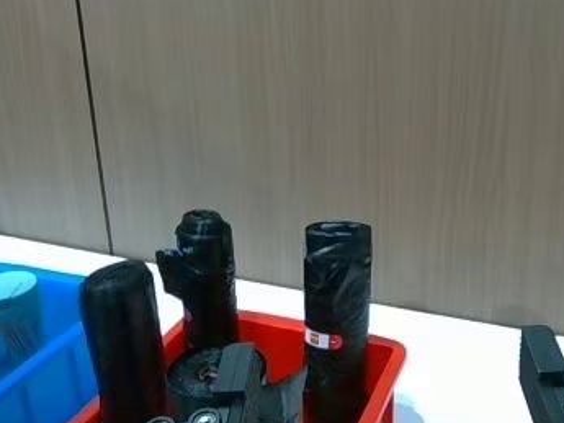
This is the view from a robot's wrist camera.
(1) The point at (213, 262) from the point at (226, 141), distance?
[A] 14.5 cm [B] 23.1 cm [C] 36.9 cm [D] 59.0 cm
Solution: B
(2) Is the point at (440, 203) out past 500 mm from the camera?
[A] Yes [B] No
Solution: A
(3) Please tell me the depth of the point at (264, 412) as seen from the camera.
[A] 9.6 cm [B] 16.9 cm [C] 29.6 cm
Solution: C
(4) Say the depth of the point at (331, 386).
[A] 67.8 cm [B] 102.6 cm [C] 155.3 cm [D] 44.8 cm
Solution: D
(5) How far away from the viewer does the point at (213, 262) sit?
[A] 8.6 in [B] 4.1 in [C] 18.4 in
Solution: C
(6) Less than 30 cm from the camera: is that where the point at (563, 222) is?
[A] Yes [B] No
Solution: B
